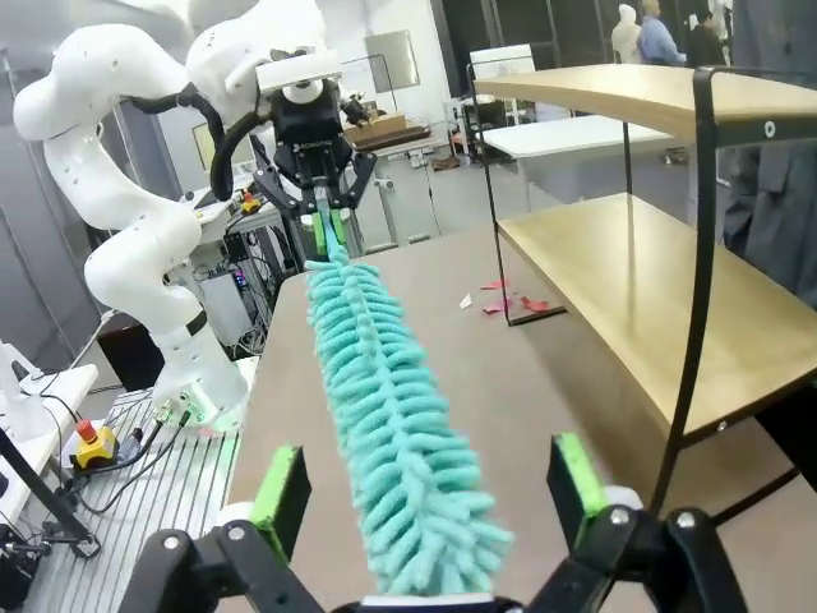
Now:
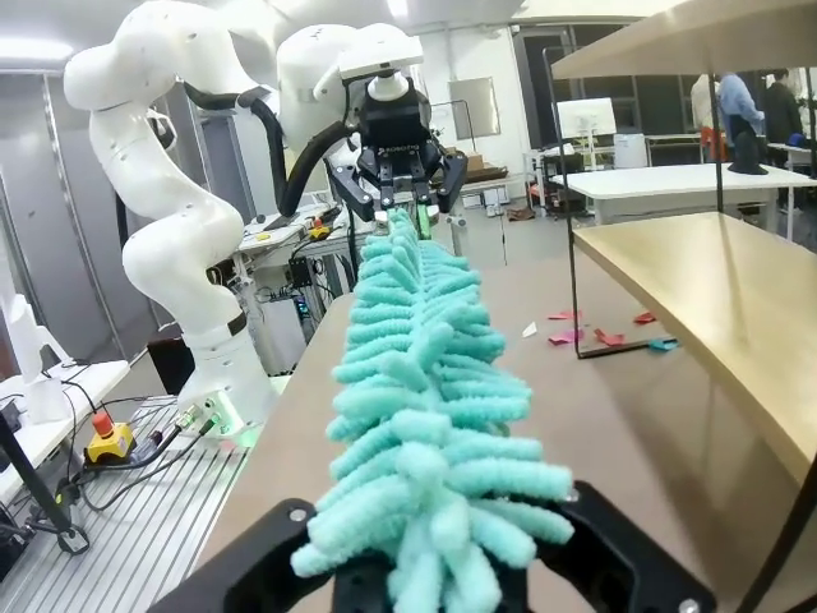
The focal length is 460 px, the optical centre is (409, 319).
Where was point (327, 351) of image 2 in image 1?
[287, 337]
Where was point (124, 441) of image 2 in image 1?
[109, 443]
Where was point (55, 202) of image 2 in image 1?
out of view
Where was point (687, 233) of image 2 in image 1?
[597, 220]
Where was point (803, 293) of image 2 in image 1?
[690, 281]
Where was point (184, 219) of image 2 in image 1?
[140, 230]
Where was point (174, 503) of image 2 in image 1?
[169, 493]
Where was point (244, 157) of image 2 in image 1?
[164, 132]
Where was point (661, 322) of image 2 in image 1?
[571, 313]
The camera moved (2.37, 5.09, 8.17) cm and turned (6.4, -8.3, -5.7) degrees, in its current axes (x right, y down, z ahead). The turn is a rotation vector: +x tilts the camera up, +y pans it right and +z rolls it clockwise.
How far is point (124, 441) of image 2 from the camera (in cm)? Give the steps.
In image 1: (109, 443)
Lens distortion: too large to triangulate
Depth by eye ≈ 73.5 cm
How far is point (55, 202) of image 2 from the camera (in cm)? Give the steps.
In image 1: out of view, so can't triangulate
Depth by eye ≈ 264.6 cm
